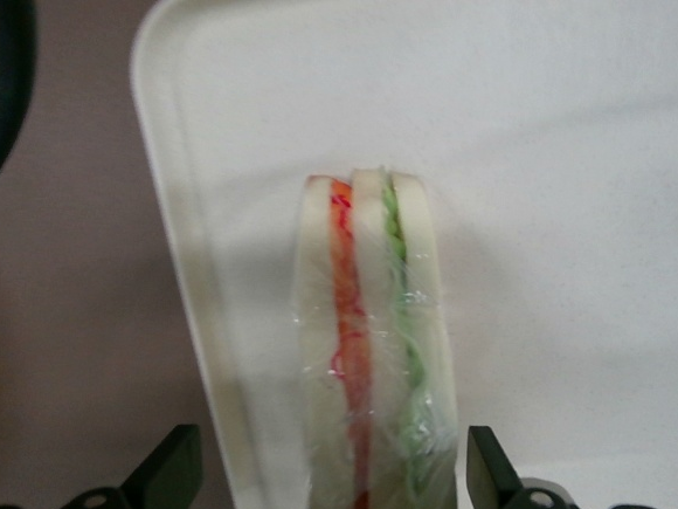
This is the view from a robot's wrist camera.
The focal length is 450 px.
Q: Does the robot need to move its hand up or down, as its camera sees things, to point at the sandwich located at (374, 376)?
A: up
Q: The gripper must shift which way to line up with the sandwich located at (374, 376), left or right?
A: right
